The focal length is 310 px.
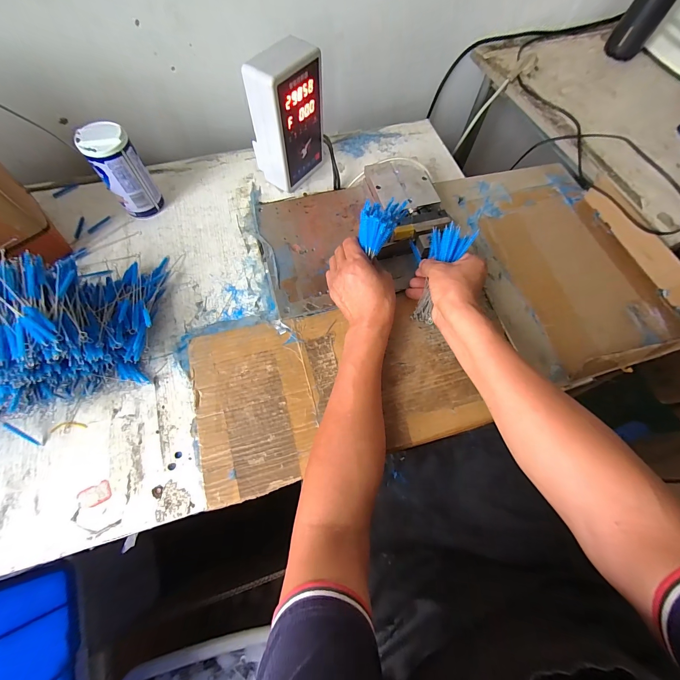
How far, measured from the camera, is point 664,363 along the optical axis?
1100 mm

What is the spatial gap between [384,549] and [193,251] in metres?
0.532

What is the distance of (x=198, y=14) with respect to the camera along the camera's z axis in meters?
0.508

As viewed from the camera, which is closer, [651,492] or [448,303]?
[651,492]

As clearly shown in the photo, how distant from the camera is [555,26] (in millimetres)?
774

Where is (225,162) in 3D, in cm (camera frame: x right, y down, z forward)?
(-22.1, -34.4, 59.8)

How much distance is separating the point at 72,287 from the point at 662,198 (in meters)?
0.928

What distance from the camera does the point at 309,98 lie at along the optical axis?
0.473 m

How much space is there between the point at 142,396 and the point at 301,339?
22.5cm

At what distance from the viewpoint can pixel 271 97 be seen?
42.4cm

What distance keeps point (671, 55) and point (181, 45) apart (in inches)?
42.67

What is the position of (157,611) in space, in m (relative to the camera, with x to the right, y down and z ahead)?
(-0.383, 0.569, 0.648)

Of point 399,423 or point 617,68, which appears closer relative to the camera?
point 399,423

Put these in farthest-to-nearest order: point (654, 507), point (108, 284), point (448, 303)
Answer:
point (108, 284) > point (448, 303) > point (654, 507)

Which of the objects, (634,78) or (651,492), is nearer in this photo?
(651,492)

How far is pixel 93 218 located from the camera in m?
0.525

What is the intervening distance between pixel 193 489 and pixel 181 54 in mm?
695

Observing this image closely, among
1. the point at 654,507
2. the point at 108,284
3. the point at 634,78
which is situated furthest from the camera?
the point at 634,78

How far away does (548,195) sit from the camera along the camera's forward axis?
583mm

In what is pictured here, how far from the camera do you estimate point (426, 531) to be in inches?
17.17

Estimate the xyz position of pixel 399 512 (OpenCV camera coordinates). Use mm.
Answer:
(85, 248, 445)

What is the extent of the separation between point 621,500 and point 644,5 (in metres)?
1.038

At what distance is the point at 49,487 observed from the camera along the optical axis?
0.370m
